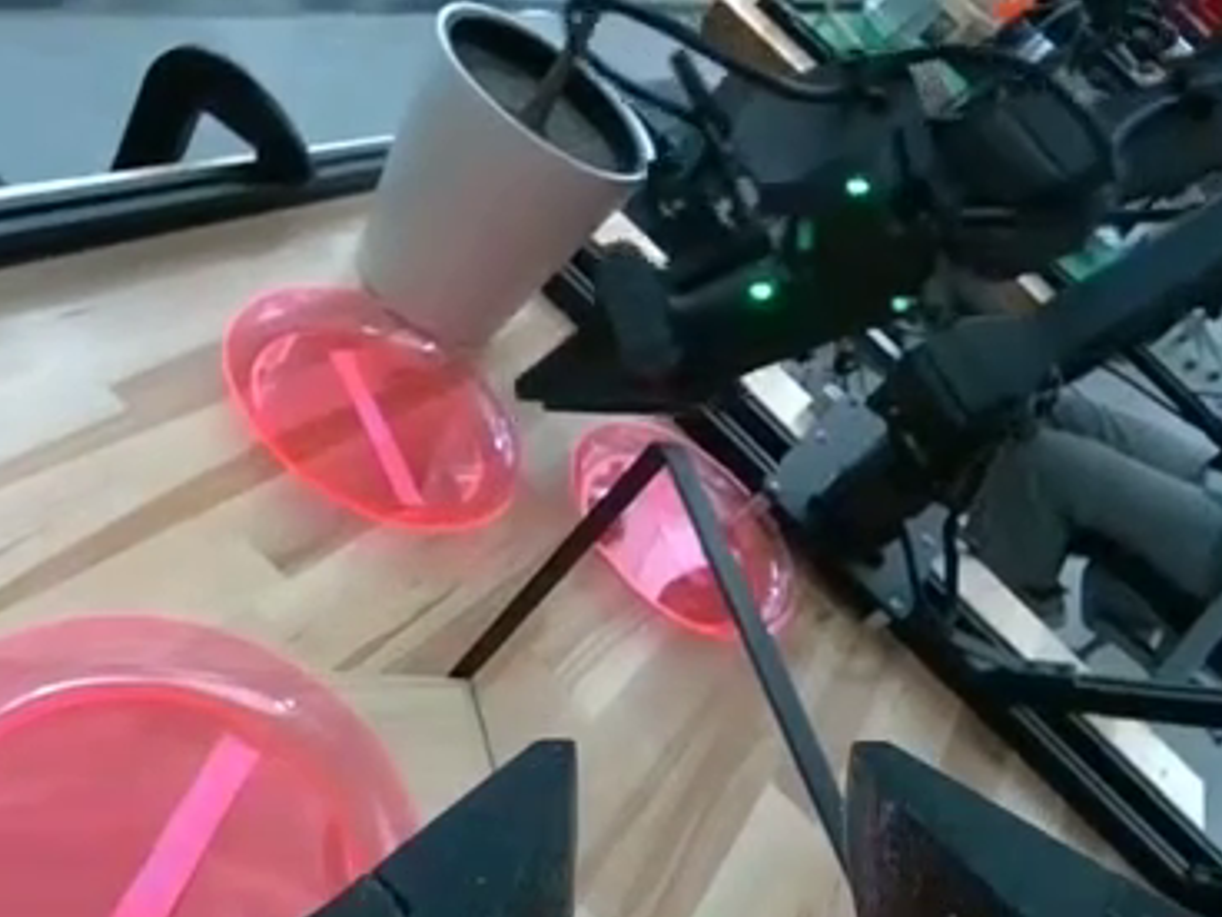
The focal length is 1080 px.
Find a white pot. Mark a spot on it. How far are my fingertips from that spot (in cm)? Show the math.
Where the fingertips would meet: at (728, 791), depth: about 11.0 cm
White pot: at (493, 201), depth: about 54.4 cm
Forward = object depth - fingertip depth = 54.4 - 11.0 = 43.4 cm
Right of the fingertips: about -7.9 cm
Down from the fingertips: about -22.3 cm
Distance = sqrt(forward^2 + right^2 + down^2) = sqrt(43.4^2 + (-7.9)^2 + (-22.3)^2) = 49.4 cm
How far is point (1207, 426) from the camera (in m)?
1.916
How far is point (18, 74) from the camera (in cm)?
195.3
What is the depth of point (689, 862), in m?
0.491
